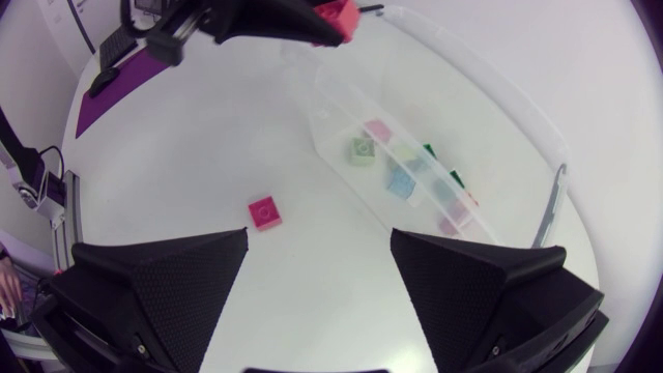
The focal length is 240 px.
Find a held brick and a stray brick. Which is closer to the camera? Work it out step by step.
Held brick: at (337, 19), depth ~ 12.6 cm
Stray brick: at (263, 211), depth ~ 27.6 cm
Depths: 12.6 < 27.6
Answer: held brick
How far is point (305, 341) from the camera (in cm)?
22.1
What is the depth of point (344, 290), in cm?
25.2
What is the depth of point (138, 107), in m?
0.388
